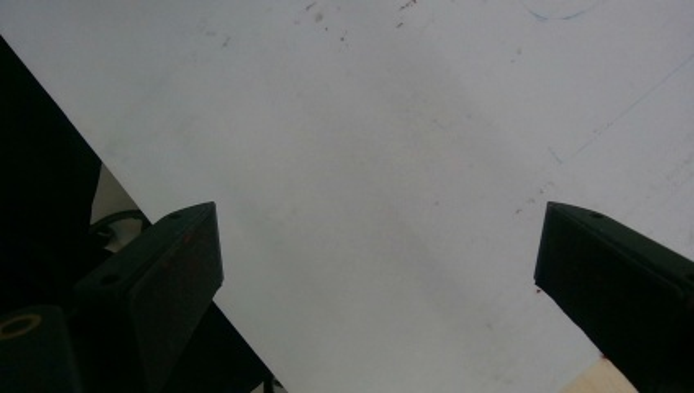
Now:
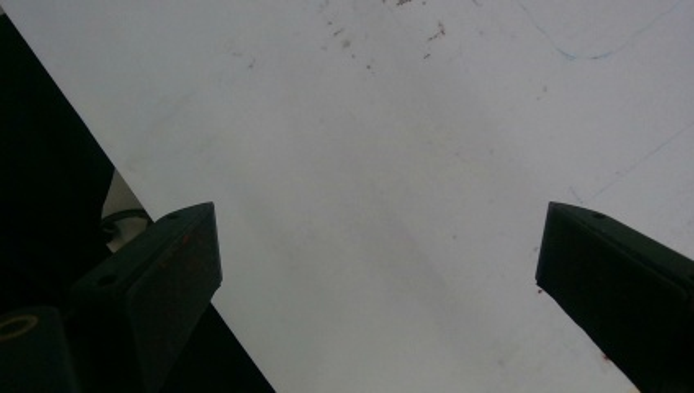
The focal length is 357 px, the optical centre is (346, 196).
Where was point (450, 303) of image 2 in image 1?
[436, 269]
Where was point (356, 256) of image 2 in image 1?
[339, 227]
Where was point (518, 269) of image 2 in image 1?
[501, 231]
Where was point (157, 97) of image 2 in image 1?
[134, 80]
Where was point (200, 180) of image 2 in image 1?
[181, 161]
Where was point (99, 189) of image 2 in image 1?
[85, 182]
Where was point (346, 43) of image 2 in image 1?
[318, 16]
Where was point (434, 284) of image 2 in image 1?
[419, 251]
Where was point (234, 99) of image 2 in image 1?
[210, 78]
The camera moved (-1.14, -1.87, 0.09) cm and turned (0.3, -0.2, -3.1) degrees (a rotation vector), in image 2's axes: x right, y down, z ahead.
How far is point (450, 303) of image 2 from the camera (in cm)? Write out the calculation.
Same point in image 1: (436, 269)
Lens distortion: small
Without the rotation = (436, 269) rotated by (-0.3, 0.2, 3.1) degrees = (433, 276)
Parallax in y = 276 - 303 = -27 px
Pixels from centre = 276 - 196 = 80 px
Depth = (focal length * move down - pixels from centre * move ahead) / parallax = (357 * (-1.87) - 80 * 0.09) / (-27) = (-667.59 - 7.2) / (-27) = -674.79 / (-27) = 25.0 cm
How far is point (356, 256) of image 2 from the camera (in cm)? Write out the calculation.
Same point in image 1: (339, 227)
Lens distortion: small
Without the rotation = (339, 227) rotated by (-0.3, 0.2, 3.1) degrees = (339, 228)
Parallax in y = 228 - 256 = -28 px
Pixels from centre = 228 - 196 = 32 px
Depth = (focal length * move down - pixels from centre * move ahead) / parallax = (357 * (-1.87) - 32 * 0.09) / (-28) = (-667.59 - 2.88) / (-28) = -670.47 / (-28) = 23.9 cm
